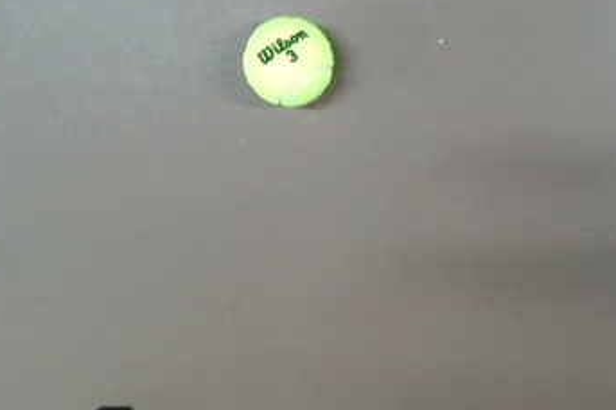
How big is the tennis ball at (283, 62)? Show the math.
Actual span: about 6.7 cm
Endpoints: (243, 62), (333, 62)
Span in the image = 333 - 243 = 90 px
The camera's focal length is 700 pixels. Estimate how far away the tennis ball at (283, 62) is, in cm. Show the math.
Depth = focal length * actual span / span in the image = 700 * 6.7 / 90 = 52.1 cm
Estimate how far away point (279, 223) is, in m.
0.593
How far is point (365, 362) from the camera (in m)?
0.614
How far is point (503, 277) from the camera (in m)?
0.603
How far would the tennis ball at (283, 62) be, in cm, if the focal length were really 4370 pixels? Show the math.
Depth = focal length * actual span / span in the image = 4370 * 6.7 / 90 = 325.3 cm
